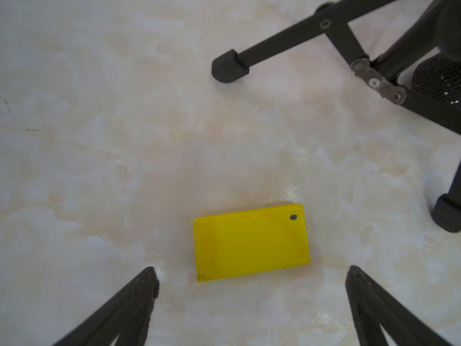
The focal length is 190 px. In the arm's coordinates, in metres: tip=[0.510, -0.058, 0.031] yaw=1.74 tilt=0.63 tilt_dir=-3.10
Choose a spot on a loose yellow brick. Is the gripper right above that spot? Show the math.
Loose yellow brick: at (251, 242)
Going straight down, the gripper lands at: (252, 274)
Offset right in the image: about 0.000 m
Offset up in the image: about 0.015 m
Image right, in the arm's axes = (cos(yaw), sin(yaw)) = (cos(1.74), sin(1.74)) = (-0.168, 0.986)
Image up, in the arm's axes = (-sin(yaw), cos(yaw)) = (-0.986, -0.168)
Move = offset right * image right + offset up * image up = 0.000 * (-0.168, 0.986) + 0.015 * (-0.986, -0.168) = (-0.015, -0.003) m
New position = tip + move = (0.510, -0.058) + (-0.015, -0.003) = (0.495, -0.061) m
Distance to move = sqrt((-0.015)^2 + (-0.003)^2) = 0.015 m
Lined up (within 0.02 m)? 0.015 < 0.02, so yes
